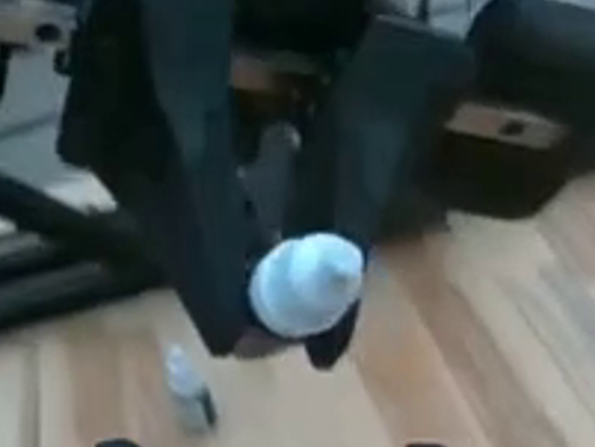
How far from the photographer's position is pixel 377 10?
9.73 inches

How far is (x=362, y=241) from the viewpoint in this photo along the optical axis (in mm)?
205

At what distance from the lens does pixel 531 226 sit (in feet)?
1.960

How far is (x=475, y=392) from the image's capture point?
1.603ft

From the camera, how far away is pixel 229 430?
49.2 centimetres

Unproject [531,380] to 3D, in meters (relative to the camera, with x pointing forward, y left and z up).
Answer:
(0.490, -0.115, -0.079)

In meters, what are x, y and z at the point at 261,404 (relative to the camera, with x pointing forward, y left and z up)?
(0.506, 0.020, -0.096)

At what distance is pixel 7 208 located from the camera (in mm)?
565

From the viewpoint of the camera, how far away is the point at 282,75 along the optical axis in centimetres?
24.1

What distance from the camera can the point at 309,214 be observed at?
0.721 ft

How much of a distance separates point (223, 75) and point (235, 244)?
0.040 m

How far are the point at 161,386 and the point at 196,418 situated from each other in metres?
0.046

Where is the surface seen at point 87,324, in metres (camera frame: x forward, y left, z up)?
(0.591, 0.132, -0.063)

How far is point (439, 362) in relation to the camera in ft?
1.679
